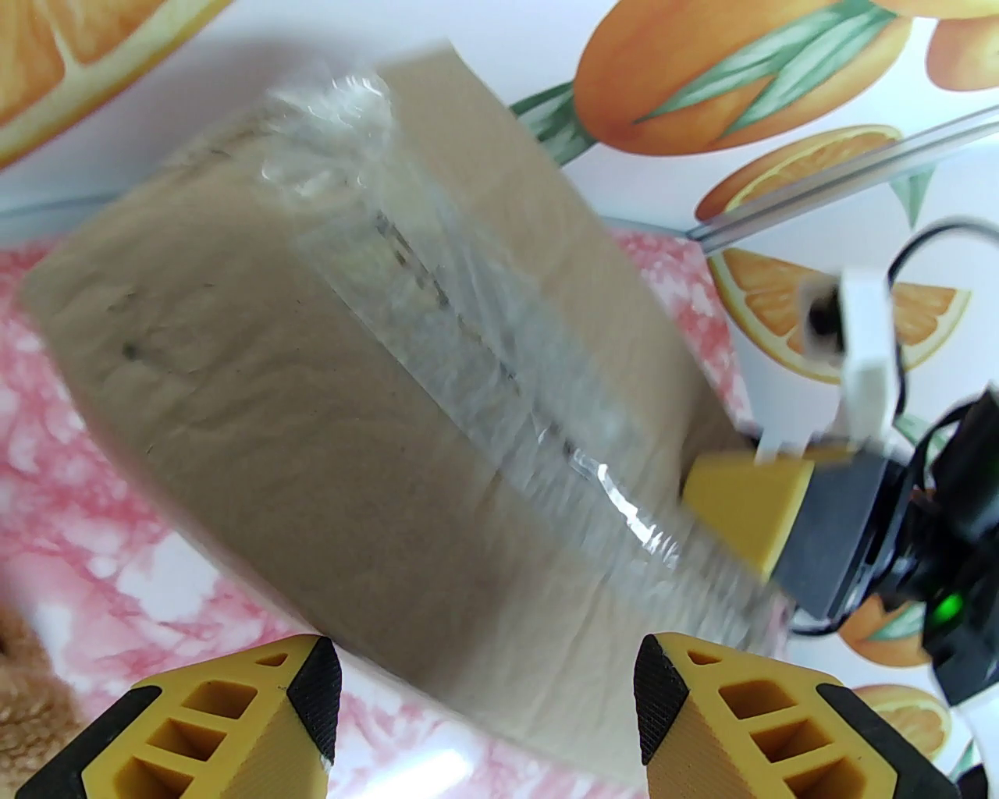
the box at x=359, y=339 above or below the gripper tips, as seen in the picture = above
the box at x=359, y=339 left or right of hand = left
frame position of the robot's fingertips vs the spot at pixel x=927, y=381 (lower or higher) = lower
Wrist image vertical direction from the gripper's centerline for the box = up
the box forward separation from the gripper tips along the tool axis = 0.9 inches
